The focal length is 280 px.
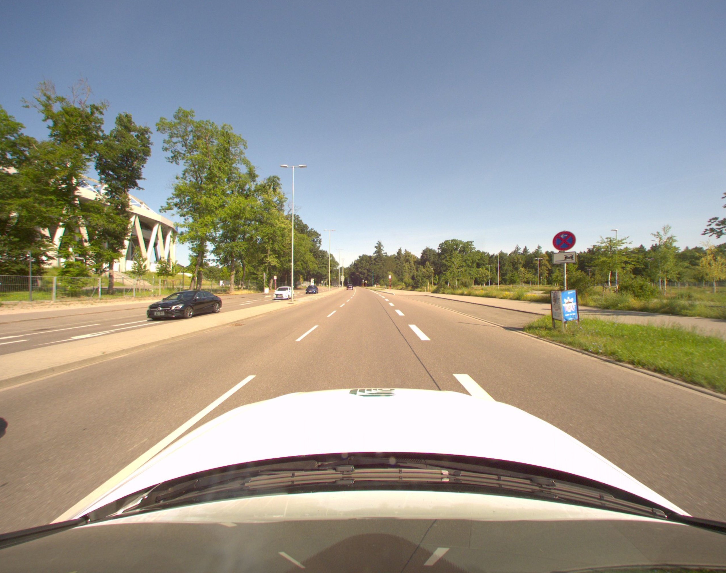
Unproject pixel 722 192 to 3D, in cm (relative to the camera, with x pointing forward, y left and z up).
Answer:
(1009, -1351, 349)

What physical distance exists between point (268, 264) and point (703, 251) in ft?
224

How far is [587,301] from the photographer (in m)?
16.1

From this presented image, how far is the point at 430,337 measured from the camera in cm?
772

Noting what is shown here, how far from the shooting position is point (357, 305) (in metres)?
19.4

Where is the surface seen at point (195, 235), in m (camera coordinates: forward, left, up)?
(31.06, 18.58, 5.61)

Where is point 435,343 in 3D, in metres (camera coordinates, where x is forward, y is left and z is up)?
(6.80, -1.79, -1.39)

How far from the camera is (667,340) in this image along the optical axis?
5.97 metres

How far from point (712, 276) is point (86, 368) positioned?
205 ft

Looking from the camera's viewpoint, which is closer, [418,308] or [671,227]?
[418,308]

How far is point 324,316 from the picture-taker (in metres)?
13.3

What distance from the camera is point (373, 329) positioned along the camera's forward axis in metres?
9.08

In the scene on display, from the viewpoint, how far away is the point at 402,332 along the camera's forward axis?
8578mm

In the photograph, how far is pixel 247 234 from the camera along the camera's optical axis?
4979 cm

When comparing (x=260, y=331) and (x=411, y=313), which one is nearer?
(x=260, y=331)

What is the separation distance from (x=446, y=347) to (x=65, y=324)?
17.2m

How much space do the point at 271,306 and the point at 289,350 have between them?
12.8 metres

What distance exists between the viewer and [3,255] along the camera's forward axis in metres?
29.7

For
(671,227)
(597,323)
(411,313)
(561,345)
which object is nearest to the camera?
(561,345)

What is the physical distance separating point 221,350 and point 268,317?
23.1 feet

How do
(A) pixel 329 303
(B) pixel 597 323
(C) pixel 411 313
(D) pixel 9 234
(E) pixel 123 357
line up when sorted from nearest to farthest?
(E) pixel 123 357 → (B) pixel 597 323 → (C) pixel 411 313 → (A) pixel 329 303 → (D) pixel 9 234

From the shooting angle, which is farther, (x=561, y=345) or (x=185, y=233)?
(x=185, y=233)

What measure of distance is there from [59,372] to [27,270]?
4447cm
